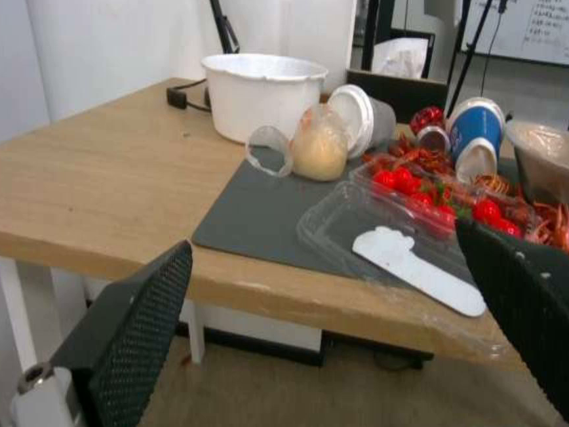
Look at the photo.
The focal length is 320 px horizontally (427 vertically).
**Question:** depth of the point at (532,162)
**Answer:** 39 cm

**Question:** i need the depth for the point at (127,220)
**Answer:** 33 cm

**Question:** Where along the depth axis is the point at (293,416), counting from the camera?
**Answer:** 100 cm

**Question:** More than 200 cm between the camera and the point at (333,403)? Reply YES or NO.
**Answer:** NO

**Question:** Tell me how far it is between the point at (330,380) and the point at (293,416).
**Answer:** 18 cm

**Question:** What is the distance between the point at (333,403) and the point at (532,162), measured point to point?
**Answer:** 85 cm

